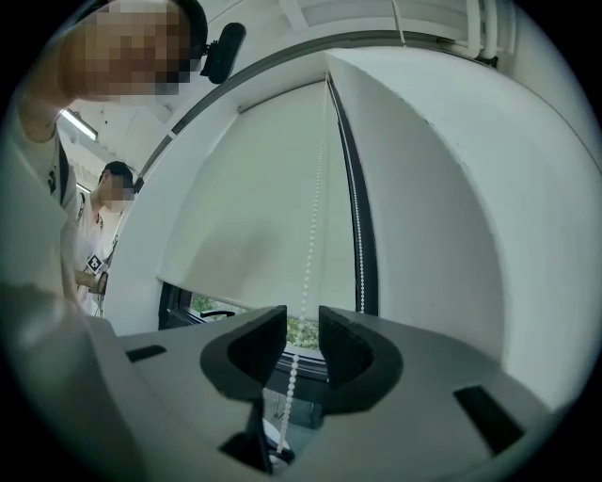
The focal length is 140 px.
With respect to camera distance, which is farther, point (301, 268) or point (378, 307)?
point (301, 268)

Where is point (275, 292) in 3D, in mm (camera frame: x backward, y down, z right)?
(-247, 96, -49)

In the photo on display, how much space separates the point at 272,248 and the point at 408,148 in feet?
1.29

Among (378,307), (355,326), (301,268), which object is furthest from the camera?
(301,268)

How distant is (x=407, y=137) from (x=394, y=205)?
223mm

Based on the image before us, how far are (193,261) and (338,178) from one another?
0.45 metres

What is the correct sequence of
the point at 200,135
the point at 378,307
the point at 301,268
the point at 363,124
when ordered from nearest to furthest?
the point at 378,307, the point at 301,268, the point at 363,124, the point at 200,135

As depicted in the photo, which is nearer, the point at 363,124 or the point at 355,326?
the point at 355,326

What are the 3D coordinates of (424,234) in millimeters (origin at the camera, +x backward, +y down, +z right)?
(-195, -8, 205)

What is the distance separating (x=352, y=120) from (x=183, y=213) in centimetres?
71.8

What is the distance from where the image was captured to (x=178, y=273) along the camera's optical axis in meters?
0.37

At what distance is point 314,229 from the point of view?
26.7 centimetres

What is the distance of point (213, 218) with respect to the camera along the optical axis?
0.39 meters

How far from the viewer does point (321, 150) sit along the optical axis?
34.7 cm

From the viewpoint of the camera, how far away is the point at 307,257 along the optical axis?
0.25 m

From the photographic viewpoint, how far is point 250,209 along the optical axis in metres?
0.34

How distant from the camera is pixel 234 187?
1.346 ft

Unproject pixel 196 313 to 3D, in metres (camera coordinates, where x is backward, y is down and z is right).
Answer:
(-0.429, 0.282, -0.400)

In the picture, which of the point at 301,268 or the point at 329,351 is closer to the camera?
the point at 329,351

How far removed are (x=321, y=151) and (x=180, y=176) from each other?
2.133ft

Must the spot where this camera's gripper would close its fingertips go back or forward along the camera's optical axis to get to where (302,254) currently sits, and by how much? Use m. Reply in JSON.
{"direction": "forward", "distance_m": 0.149}

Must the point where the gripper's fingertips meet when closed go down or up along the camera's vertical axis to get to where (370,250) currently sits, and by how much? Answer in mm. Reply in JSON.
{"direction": "up", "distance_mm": 34}

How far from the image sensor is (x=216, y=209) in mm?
401

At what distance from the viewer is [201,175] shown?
56.8cm

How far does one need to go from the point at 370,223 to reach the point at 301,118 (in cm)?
52.4

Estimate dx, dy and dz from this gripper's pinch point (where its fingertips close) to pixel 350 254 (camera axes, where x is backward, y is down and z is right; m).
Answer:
(-0.123, -0.028, 0.087)

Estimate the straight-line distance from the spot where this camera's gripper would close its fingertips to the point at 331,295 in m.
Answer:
0.13
